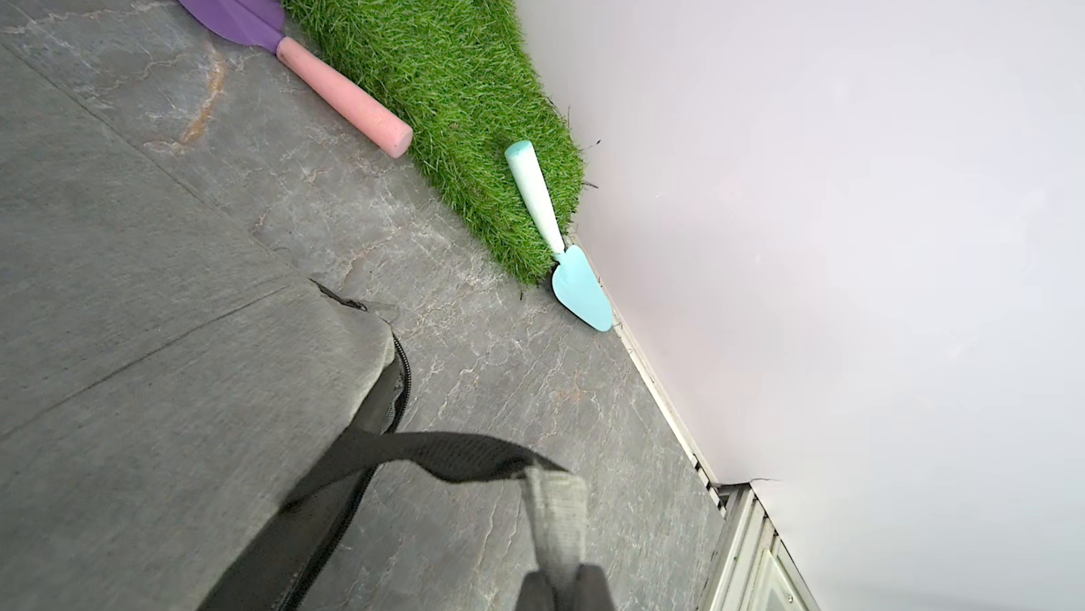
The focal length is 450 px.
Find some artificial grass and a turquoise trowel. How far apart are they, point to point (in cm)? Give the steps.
Artificial grass: at (405, 9), depth ≈ 36.4 cm
Turquoise trowel: at (575, 284), depth ≈ 47.0 cm
Offset in the image plane ≈ 24.2 cm
Depth offset = 47.0 - 36.4 = 10.6 cm
Straight-line distance = √(offset in the image plane² + depth offset²) = √(24.2² + 10.6²) = 26.4 cm
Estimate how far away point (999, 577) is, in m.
0.498
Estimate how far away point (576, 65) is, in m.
0.469
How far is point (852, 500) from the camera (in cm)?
55.1
